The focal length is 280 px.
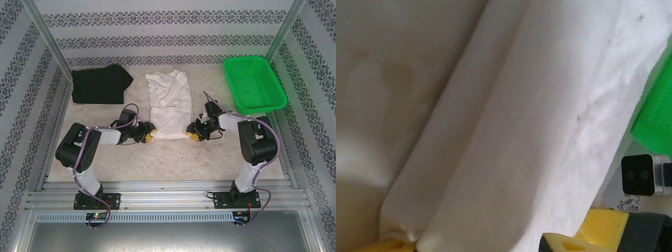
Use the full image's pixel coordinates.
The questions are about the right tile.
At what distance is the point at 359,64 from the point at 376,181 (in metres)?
0.03

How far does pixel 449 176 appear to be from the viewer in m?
0.09

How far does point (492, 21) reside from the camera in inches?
3.27

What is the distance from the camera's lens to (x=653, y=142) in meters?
0.48

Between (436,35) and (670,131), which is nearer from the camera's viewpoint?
(436,35)

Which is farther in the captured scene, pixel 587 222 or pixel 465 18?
pixel 587 222

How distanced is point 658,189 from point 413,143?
26.3 cm

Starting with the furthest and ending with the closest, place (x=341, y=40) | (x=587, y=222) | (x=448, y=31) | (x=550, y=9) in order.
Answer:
(x=587, y=222) → (x=550, y=9) → (x=448, y=31) → (x=341, y=40)

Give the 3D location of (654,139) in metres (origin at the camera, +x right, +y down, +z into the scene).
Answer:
(0.247, 0.024, 0.477)

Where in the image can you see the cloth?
[529, 134]

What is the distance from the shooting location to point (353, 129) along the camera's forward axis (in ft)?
0.20

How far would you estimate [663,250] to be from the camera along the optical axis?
0.23m

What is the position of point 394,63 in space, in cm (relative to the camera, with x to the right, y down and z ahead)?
(-2.5, -1.4, 6.3)

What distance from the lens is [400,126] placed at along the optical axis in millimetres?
71

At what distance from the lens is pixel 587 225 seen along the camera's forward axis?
0.740 feet

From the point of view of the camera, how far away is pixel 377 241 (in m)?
0.08

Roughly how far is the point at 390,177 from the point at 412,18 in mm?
42

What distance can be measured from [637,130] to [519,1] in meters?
0.47
